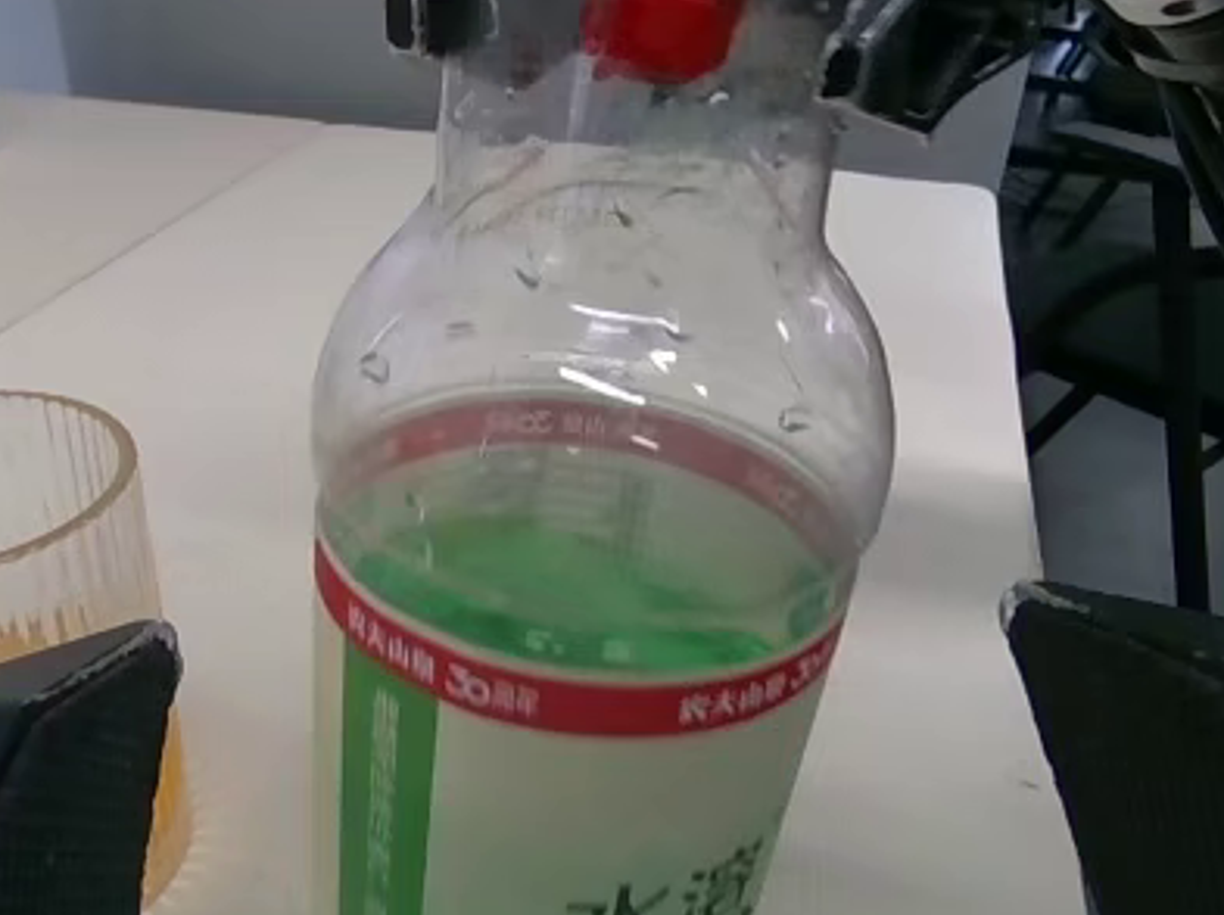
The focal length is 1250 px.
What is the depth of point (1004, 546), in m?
0.361
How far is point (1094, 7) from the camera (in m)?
0.261
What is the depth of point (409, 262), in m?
0.138
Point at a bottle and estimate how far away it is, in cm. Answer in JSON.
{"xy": [608, 415], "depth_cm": 12.8}
